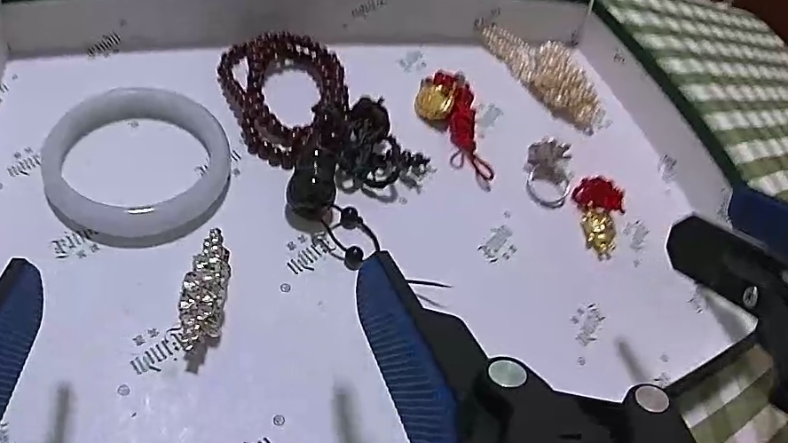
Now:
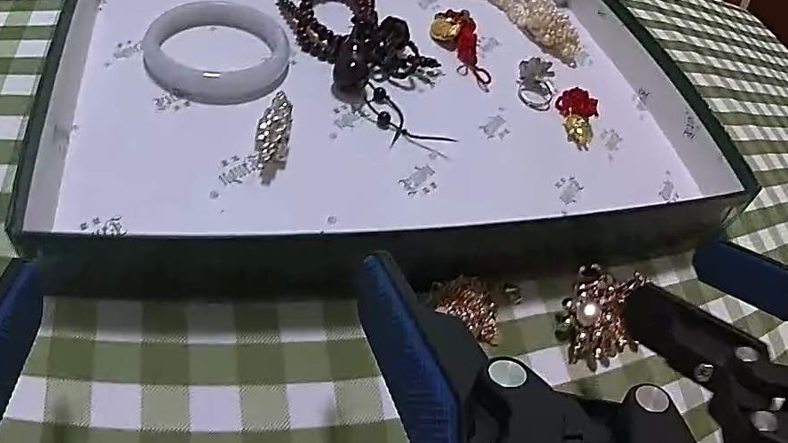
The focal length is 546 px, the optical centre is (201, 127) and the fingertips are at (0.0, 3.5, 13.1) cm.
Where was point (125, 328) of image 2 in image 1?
out of view
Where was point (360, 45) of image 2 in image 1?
[324, 149]
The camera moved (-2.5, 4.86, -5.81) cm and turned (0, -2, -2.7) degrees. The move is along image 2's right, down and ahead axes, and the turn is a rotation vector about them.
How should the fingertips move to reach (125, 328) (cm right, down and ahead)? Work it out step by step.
In image 1: out of view, so can't triangulate
Depth ≈ 16.2 cm
Right of the camera ≈ -2.4 cm
Down from the camera ≈ 6.3 cm
From the fingertips = (right, down, depth) - fingertips = (-2.4, 6.3, 16.2) - (0.0, 3.5, 13.1) = (-2.4, 2.8, 3.1) cm
Is that point where the fingertips would close? no
